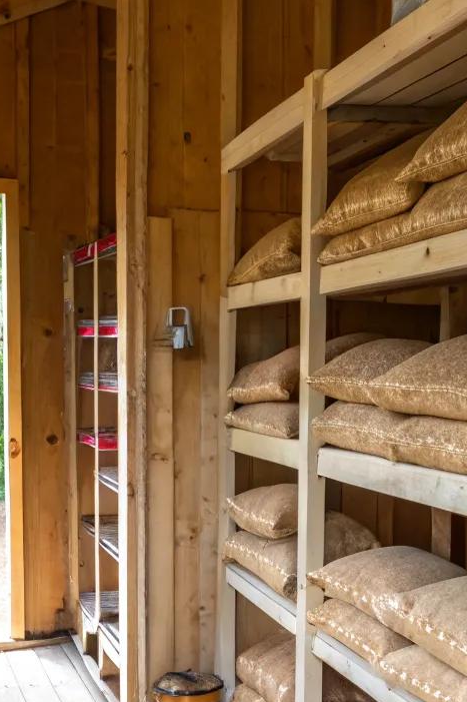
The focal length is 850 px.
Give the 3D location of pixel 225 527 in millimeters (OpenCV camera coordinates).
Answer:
(-32, 690, 3248)

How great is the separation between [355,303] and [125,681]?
1.73 meters

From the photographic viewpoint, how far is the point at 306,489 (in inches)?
101

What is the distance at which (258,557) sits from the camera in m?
2.87

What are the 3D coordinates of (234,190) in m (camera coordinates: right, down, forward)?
(0.00, -0.59, 3.32)

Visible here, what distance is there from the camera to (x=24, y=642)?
4.42 m

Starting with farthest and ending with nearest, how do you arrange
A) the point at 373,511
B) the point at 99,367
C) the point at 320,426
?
the point at 99,367 > the point at 373,511 > the point at 320,426

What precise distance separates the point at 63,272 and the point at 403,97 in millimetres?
2405

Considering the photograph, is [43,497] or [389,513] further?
[43,497]

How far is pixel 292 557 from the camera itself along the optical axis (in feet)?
8.95

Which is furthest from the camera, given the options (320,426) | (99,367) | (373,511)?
(99,367)

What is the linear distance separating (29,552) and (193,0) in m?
2.81

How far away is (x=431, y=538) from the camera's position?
10.3 ft

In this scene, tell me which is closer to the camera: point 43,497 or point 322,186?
point 322,186

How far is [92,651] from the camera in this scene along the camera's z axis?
4.14 meters

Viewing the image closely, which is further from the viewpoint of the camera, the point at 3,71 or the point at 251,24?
the point at 3,71

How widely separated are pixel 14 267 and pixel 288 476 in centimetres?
199

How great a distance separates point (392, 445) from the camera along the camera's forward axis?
7.09 ft

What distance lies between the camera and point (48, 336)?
4572mm

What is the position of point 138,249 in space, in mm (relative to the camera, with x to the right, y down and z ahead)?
(-367, -375, 3273)

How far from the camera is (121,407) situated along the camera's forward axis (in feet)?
10.8

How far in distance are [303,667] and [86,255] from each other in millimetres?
2278

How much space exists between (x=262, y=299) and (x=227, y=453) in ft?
2.10
